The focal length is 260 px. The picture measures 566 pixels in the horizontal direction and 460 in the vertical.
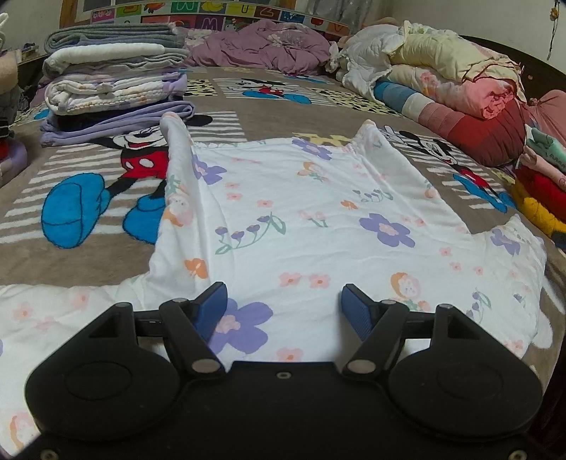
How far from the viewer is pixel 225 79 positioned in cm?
80.6

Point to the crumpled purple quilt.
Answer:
(262, 46)

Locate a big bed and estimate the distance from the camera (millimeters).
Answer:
(269, 113), 487 millimeters

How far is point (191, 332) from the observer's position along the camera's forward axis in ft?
0.241

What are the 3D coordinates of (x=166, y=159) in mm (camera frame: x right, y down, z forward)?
(-139, -80, 280)

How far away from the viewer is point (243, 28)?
1.290 meters

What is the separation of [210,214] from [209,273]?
0.182 ft

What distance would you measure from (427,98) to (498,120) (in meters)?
0.262

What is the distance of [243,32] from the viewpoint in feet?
4.083

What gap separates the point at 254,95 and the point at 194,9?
3.822 feet

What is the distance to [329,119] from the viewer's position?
533 millimetres

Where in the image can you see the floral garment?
[301, 226]

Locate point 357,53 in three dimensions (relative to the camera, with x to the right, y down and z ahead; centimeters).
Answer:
(33.7, -81.1, 99.6)

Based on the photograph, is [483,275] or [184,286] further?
[483,275]

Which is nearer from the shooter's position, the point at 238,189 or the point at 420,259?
the point at 420,259

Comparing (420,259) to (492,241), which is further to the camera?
(492,241)

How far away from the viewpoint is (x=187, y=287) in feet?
0.453

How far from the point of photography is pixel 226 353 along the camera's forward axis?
0.121 meters

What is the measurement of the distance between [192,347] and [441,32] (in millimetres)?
1298

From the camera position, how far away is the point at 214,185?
23.1cm
